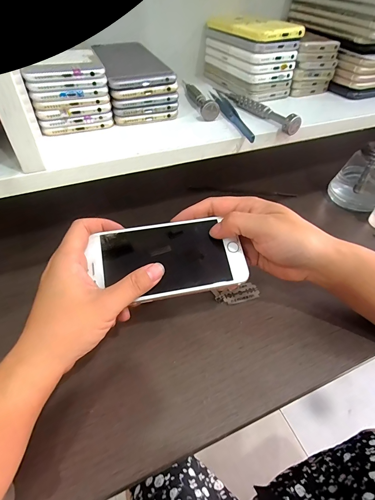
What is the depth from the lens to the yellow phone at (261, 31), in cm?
32.7
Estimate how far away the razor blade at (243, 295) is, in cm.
30.9
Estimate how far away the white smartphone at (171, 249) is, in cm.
24.4
